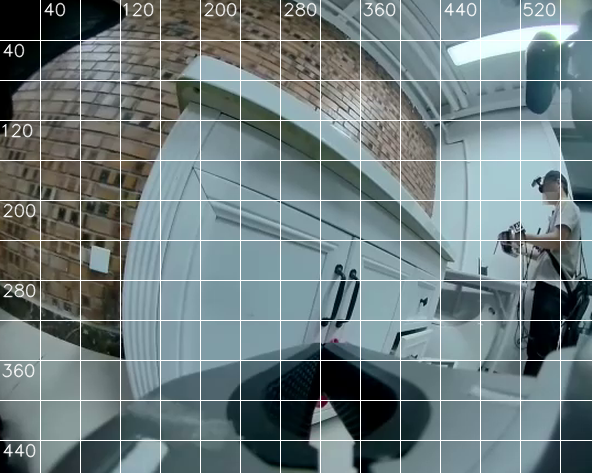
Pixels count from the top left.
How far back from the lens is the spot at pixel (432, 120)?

157.6 centimetres.

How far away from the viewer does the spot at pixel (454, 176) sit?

133.5 centimetres.

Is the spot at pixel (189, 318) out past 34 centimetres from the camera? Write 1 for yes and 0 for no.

0

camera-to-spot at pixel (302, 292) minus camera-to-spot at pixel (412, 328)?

-18.3 centimetres.

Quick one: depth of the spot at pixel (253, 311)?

23.5 centimetres.

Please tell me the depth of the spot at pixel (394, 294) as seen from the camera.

38.9 centimetres.

